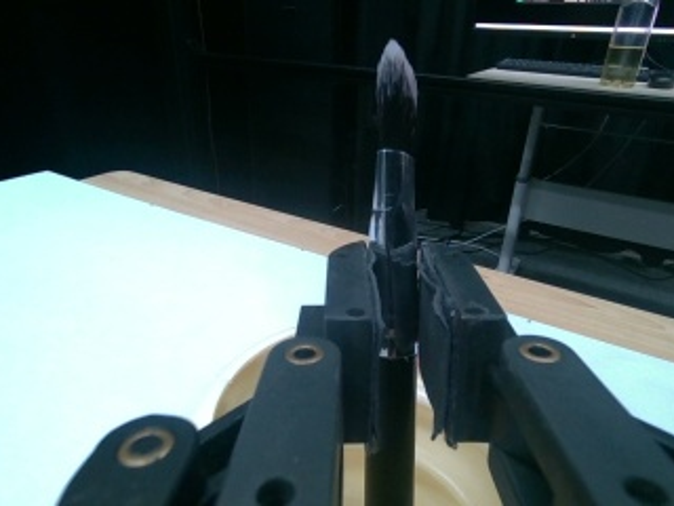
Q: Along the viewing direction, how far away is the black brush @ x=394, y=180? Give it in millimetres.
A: 113 mm from the camera.
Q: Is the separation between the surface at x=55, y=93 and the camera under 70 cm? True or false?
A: False.
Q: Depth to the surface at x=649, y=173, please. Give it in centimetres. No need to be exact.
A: It's 143 cm away.
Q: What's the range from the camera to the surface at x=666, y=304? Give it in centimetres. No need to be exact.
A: It's roughly 153 cm from the lens.
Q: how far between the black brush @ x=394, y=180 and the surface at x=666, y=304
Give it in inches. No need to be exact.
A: Approximately 72 in.
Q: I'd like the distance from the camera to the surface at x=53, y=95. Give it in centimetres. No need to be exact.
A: Approximately 118 cm.
